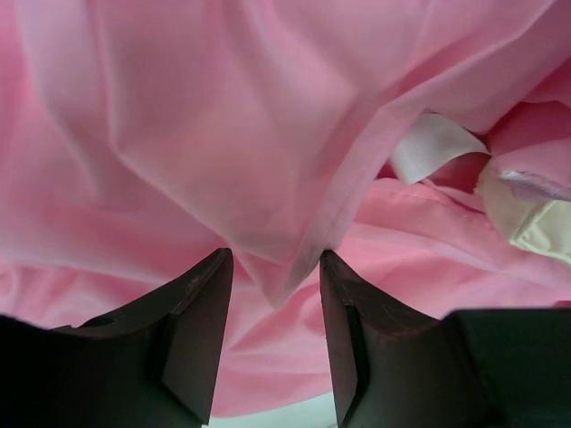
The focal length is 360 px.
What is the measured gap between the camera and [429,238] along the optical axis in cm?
16.1

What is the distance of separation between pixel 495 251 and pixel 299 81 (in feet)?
0.40

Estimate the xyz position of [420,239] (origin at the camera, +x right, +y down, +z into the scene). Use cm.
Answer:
(6.2, 1.2, 16.2)

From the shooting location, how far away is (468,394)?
0.108 ft

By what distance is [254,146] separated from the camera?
0.14 meters

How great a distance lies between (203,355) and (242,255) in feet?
0.23

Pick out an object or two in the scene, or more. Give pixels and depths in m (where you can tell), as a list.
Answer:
- pillowcase hem (336, 199)
- white tag (431, 145): 0.139 m

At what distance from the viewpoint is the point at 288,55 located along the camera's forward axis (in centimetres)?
12.1

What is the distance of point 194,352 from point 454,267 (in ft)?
0.50

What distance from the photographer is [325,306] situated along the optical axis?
0.408ft

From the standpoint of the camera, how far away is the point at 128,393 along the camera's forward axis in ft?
0.20

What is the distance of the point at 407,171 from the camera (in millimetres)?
144

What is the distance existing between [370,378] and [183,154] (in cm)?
11.4

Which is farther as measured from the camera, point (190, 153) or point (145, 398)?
point (190, 153)

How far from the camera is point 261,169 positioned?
14.8 cm

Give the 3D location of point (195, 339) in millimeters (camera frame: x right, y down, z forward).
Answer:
(-24, 34, 95)

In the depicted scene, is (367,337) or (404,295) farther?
(404,295)

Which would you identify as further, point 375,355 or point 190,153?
point 190,153
